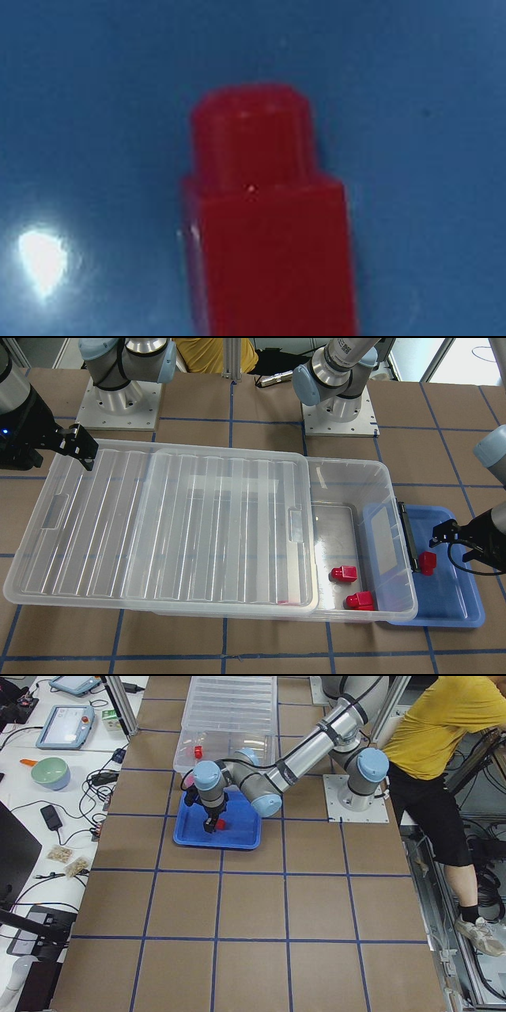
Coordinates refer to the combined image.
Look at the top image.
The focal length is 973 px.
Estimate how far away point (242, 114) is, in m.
0.203
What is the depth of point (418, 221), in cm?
23.6
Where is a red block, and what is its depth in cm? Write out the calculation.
Location: (271, 247)
Opposite edges: (187, 235), (346, 222)
Apparent size = sqrt((346 - 187)^2 + (235 - 222)^2) = 160 px
Real size: about 3.3 cm
Distance from the camera = focal length * real size / apparent size = 973 * 3.3 / 160 = 20.1 cm
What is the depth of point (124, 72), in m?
0.224
